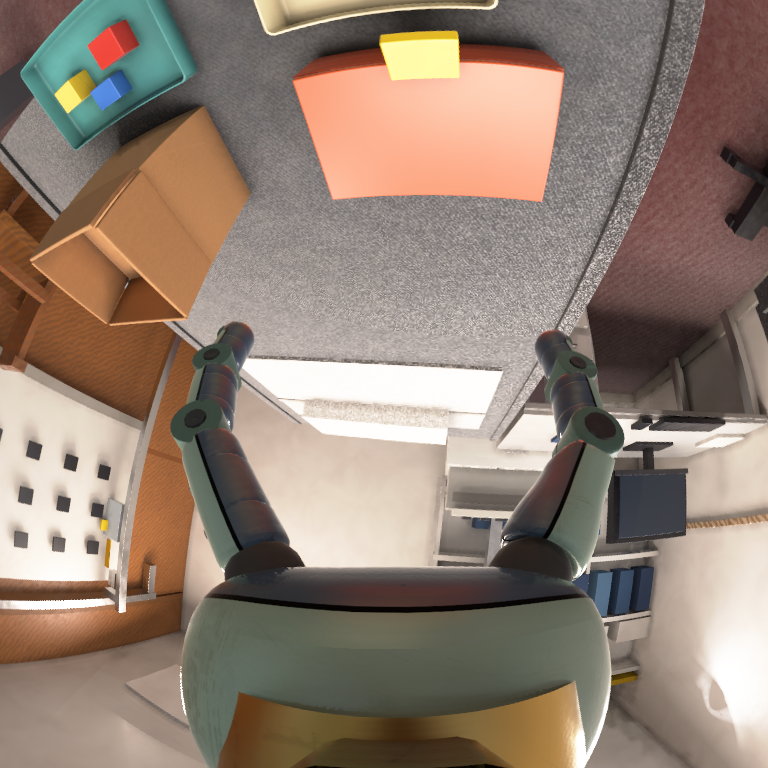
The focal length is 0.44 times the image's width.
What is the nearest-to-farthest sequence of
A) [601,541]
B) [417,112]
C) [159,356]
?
[417,112], [601,541], [159,356]

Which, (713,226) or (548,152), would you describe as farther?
(713,226)

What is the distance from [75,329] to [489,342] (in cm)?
246.2

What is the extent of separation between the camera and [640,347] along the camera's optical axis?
6.196ft

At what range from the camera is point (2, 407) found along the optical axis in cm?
98.7

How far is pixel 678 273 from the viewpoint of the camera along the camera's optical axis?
3.938 ft

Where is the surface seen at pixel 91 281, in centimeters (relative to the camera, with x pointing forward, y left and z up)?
(36.4, 44.8, 15.7)

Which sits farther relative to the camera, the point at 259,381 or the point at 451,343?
the point at 259,381

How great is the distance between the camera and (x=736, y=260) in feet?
3.120

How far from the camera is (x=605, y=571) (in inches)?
74.53

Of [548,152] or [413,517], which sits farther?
[413,517]

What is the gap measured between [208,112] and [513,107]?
0.393m

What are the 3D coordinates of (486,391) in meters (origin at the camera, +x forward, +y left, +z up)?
(1.090, -0.341, -0.025)

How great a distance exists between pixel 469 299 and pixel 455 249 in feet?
0.493

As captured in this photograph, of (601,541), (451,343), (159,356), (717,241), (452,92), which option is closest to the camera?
(452,92)

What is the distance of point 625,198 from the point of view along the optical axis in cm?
35.0

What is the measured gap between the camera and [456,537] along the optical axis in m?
2.343

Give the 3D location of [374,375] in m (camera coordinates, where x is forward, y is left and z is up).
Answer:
(1.087, 0.031, 0.027)

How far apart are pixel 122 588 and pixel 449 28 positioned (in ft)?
9.492

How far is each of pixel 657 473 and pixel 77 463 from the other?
136.20 inches

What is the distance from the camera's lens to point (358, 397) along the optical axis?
4.315 feet

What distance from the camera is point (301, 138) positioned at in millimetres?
369

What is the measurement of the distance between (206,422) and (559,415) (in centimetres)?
7.4
